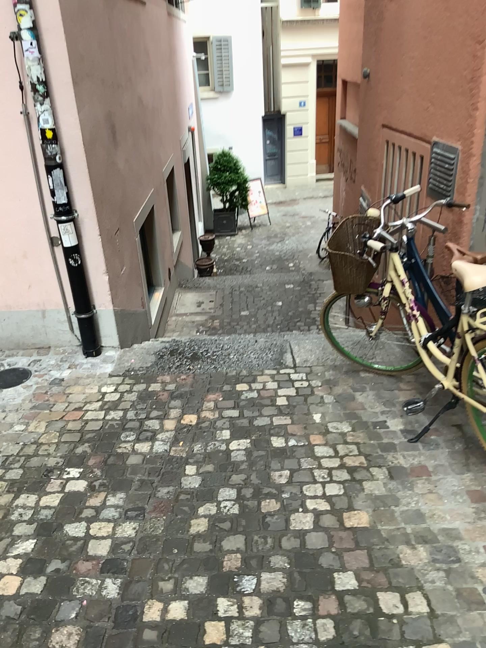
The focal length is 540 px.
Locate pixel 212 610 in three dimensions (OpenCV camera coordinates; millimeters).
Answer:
(-101, 1007, 1851)

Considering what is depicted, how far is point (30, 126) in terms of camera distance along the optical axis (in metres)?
3.21

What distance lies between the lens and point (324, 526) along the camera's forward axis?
86.4 inches

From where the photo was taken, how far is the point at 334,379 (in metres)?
3.40

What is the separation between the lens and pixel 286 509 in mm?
2311

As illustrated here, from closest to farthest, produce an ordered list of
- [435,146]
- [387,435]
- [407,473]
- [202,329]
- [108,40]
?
[407,473], [387,435], [435,146], [108,40], [202,329]

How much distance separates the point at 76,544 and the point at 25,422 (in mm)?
1097

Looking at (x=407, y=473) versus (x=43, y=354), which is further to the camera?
(x=43, y=354)

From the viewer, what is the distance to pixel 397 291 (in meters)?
2.83

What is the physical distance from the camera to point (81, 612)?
1.87 meters

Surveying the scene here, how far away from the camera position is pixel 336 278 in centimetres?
291

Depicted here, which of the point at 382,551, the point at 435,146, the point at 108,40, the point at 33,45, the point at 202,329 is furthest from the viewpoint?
the point at 202,329

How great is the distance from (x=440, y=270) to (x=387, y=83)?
1.72 m

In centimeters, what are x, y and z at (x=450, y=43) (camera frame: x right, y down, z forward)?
(120, -158, 311)

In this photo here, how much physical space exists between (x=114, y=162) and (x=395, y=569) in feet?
10.7

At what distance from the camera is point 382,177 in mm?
4352

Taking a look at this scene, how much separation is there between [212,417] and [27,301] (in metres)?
1.65

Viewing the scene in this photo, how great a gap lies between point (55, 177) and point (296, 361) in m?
1.95

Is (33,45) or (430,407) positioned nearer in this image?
(430,407)

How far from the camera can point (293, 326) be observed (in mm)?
4617

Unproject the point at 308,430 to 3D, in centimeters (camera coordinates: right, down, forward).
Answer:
(36, 61, 288)

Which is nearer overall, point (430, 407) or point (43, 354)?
point (430, 407)

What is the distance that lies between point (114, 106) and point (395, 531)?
337 centimetres
